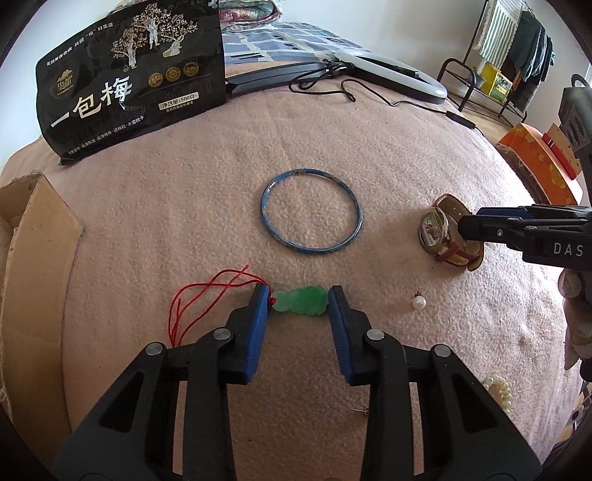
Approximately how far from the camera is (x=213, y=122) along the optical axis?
0.202 meters

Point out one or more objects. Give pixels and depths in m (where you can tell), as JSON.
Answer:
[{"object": "red cord", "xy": [208, 293]}, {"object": "pearl bracelet", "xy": [498, 392]}, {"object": "green jade pendant", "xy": [301, 301], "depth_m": 0.115}, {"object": "orange box", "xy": [532, 162]}, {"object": "watch", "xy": [433, 232], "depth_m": 0.140}, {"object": "blue bangle", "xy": [264, 207]}]

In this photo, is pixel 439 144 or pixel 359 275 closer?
pixel 359 275

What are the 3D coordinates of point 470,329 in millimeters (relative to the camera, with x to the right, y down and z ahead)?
(121, 67, 115)

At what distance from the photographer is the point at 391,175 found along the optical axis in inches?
7.23

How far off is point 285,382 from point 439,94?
47.9 cm

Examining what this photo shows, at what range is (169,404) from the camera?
5.1 centimetres

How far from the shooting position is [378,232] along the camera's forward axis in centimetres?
14.9

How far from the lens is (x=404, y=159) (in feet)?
0.658

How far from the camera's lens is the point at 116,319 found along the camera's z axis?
0.098 meters

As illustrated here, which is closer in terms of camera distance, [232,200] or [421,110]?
[232,200]

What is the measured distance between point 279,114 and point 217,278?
7.10 inches

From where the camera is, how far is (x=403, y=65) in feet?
1.348

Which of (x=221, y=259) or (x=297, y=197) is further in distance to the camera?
(x=297, y=197)

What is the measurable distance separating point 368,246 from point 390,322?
50 millimetres

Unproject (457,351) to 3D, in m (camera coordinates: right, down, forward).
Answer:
(0.105, 0.078, 0.107)

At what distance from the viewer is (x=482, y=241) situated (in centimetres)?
13.3

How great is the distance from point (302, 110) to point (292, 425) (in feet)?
0.900
